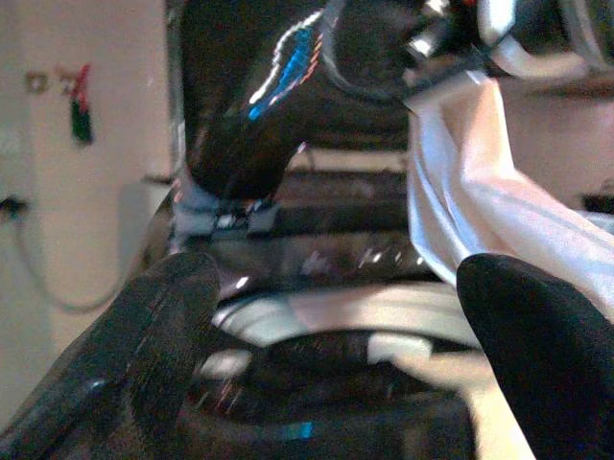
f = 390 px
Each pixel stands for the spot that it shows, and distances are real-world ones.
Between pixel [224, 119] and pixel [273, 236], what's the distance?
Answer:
Approximately 170 mm.
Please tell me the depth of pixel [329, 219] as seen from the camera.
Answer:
Approximately 566 mm.
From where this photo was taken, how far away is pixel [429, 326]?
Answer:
Approximately 644 mm.
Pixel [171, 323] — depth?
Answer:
Approximately 71 mm.
